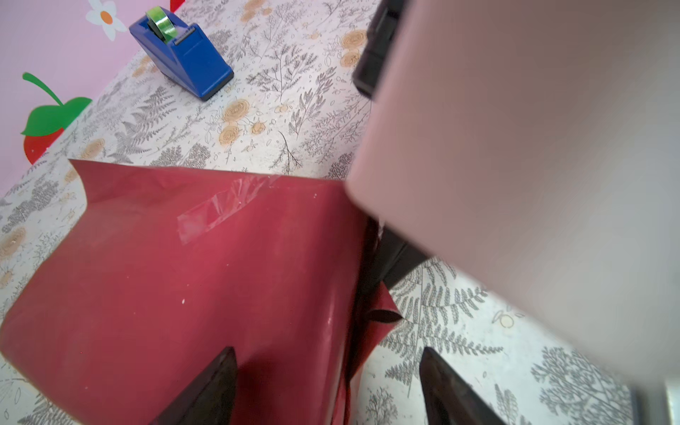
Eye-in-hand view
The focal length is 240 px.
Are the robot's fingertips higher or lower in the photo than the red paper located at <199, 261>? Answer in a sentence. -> The robot's fingertips are lower in the photo.
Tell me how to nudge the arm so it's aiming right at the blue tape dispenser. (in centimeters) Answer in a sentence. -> The horizontal and vertical correction to target the blue tape dispenser is 17.9 centimetres left and 12.9 centimetres up.
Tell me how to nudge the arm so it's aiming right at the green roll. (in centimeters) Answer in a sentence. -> The horizontal and vertical correction to target the green roll is 22.3 centimetres left and 16.7 centimetres up.
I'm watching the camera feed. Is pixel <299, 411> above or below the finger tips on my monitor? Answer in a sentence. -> In the shot, pixel <299, 411> is below the finger tips.
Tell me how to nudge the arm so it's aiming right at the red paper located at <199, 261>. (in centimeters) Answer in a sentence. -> The horizontal and vertical correction to target the red paper located at <199, 261> is 7.0 centimetres left and 1.1 centimetres up.
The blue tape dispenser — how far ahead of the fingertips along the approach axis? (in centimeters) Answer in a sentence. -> The forward distance from the fingertips along the approach axis to the blue tape dispenser is 29.9 centimetres.
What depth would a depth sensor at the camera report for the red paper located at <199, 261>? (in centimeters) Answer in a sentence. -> The red paper located at <199, 261> sits 13.1 centimetres from the camera.
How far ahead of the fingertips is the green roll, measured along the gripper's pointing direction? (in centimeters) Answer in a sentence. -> Ignoring sideways offset, the green roll is ahead of the fingertips along the tool axis by 34.2 centimetres.
